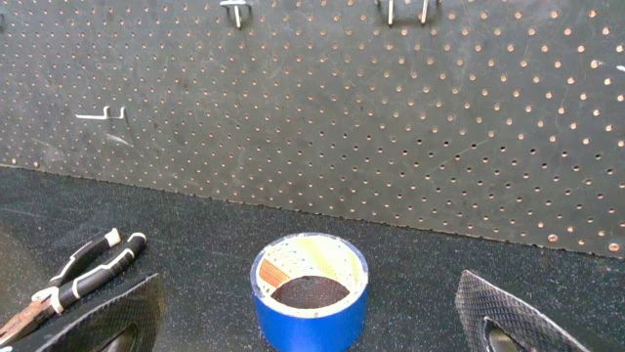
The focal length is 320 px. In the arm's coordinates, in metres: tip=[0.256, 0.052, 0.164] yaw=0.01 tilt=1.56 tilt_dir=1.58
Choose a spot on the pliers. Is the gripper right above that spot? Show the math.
Pliers: pixel (85, 277)
Where the gripper would land: below the image
Gap right in the image: about -0.221 m
Gap up in the image: about 0.142 m
Image right, in the arm's axes = (cos(yaw), sin(yaw)) = (cos(0.01), sin(0.01)) = (1.000, 0.010)
Image up, in the arm's axes = (-sin(yaw), cos(yaw)) = (-0.010, 1.000)
Move = gap right * image right + gap up * image up = -0.221 * (1.000, 0.010) + 0.142 * (-0.010, 1.000) = (-0.222, 0.140) m
Target = tip + move = (0.256, 0.052) + (-0.222, 0.140) = (0.034, 0.192) m
Length of the move = sqrt((-0.222)^2 + 0.140^2) = 0.262 m
Lined up (within 0.02 m)? 0.262 >= 0.02, so no
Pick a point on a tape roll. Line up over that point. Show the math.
Tape roll: pixel (310, 292)
Where the gripper would land: below the image
Gap right in the image: about -0.008 m
Gap up in the image: about 0.137 m
Image right, in the arm's axes = (cos(yaw), sin(yaw)) = (cos(0.01), sin(0.01)) = (1.000, 0.010)
Image up, in the arm's axes = (-sin(yaw), cos(yaw)) = (-0.010, 1.000)
Move = gap right * image right + gap up * image up = -0.008 * (1.000, 0.010) + 0.137 * (-0.010, 1.000) = (-0.009, 0.137) m
Target = tip + move = (0.256, 0.052) + (-0.009, 0.137) = (0.247, 0.189) m
Length of the move = sqrt((-0.009)^2 + 0.137^2) = 0.137 m
Lined up to begin with (within 0.02 m)? 0.137 >= 0.02, so no
